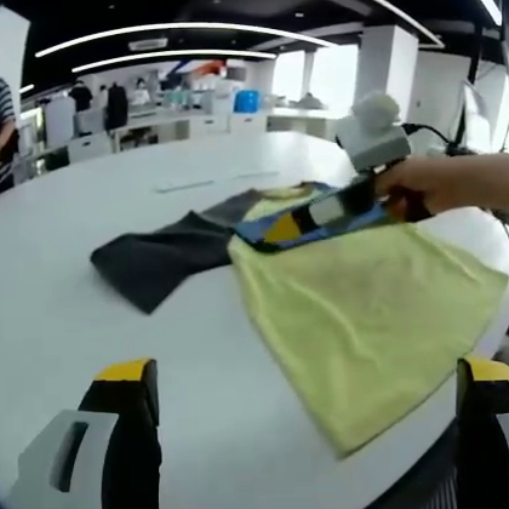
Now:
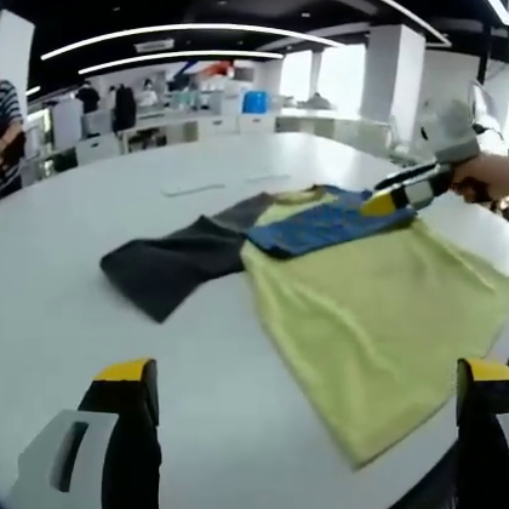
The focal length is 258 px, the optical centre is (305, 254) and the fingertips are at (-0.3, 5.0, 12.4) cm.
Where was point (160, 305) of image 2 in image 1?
[149, 297]
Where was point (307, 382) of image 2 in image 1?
[291, 370]
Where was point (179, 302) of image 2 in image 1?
[168, 294]
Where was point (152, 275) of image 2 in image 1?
[141, 268]
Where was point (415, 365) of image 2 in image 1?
[400, 355]
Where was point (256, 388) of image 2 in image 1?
[242, 378]
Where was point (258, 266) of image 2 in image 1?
[245, 259]
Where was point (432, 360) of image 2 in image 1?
[416, 350]
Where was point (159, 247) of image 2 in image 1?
[149, 241]
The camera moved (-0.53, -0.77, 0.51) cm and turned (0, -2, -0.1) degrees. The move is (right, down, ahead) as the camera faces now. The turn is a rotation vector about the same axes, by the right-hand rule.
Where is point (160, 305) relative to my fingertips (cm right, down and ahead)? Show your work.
Same point in image 1: (149, 297)
Lens distortion: too large to triangulate
Depth: about 23.5 cm
Right of the camera: about -15.2 cm
Down from the camera: about 5.3 cm
From the fingertips = (right, down, depth) - fingertips = (-15.2, 5.3, 23.5) - (-0.3, 5.0, 12.4) = (-14.9, 0.3, 11.1) cm
Between the fingers? no
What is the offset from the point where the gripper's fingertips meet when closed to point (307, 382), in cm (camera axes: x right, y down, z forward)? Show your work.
Same point in image 1: (291, 370)
Lens distortion: too large to triangulate
Depth: about 18.8 cm
Right of the camera: about 0.1 cm
Down from the camera: about 10.2 cm
From the fingertips = (right, down, depth) - fingertips = (0.1, 10.2, 18.8) - (-0.3, 5.0, 12.4) = (0.4, 5.2, 6.4) cm
Between the fingers? no
